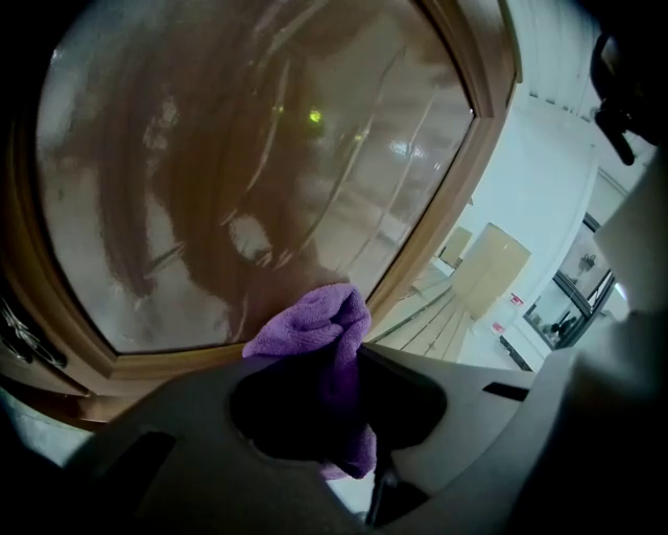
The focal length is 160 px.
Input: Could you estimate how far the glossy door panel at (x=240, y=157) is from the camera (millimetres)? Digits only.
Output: 46
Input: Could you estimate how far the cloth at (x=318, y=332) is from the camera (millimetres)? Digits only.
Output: 84
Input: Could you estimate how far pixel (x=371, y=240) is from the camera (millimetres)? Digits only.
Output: 101
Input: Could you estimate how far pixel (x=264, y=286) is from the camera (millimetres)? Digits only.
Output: 81
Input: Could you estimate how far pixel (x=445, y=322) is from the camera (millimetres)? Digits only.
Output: 884
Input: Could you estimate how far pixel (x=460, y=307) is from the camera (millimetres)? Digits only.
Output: 1238
